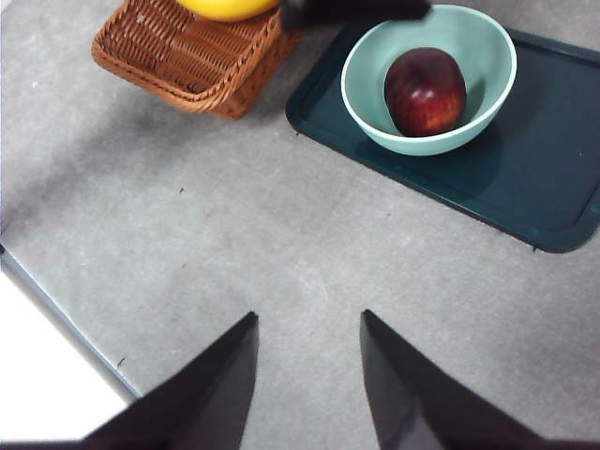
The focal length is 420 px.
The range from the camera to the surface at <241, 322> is 11.4 cm.
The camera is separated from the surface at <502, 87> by 29.0 cm.
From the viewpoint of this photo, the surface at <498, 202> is 30.7 cm away.
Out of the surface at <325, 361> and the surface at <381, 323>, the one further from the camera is the surface at <325, 361>.
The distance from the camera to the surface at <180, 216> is 39.0 cm.
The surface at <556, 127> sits 31.7 cm from the camera.
